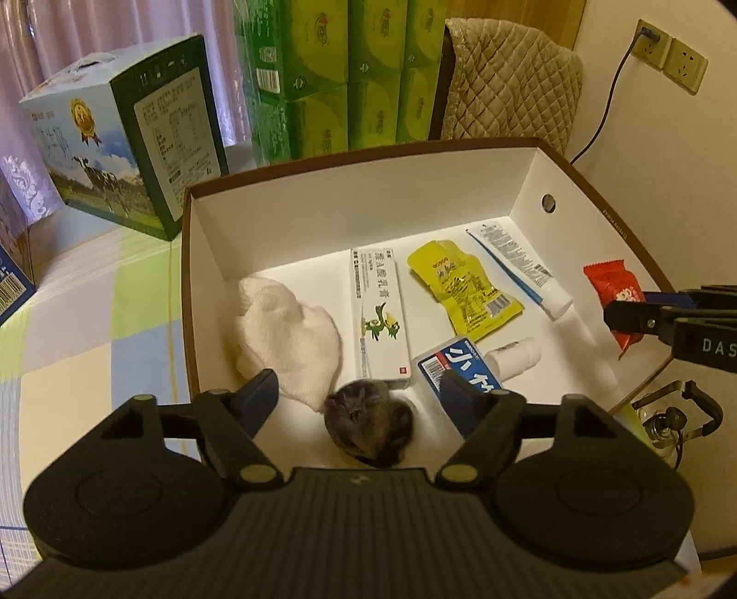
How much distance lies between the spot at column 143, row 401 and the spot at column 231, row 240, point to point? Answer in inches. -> 8.3 inches
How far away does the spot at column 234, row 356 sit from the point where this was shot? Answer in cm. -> 23.9 centimeters
